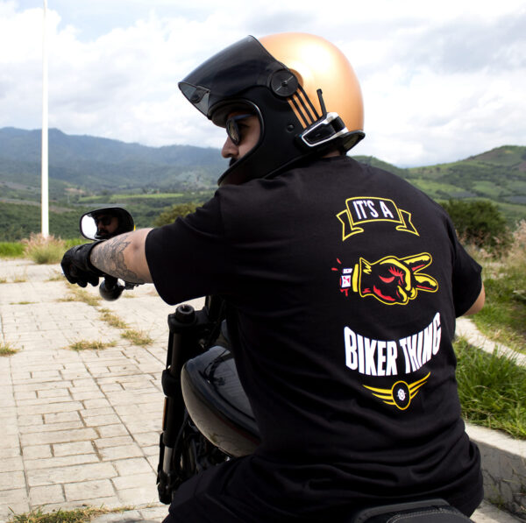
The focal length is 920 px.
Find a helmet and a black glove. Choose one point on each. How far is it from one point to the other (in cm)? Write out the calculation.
Helmet: pixel (280, 99), depth ~ 182.4 cm
Black glove: pixel (81, 265), depth ~ 192.1 cm
Gap in the image plane ~ 53.1 cm
Depth gap = 192.1 - 182.4 = 9.7 cm
Straight-line distance = sqrt(gap in the image plane**2 + depth gap**2) = sqrt(53.1**2 + 9.7**2) = 54.0 cm
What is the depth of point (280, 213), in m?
1.595
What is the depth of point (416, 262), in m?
1.647
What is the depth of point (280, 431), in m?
1.581
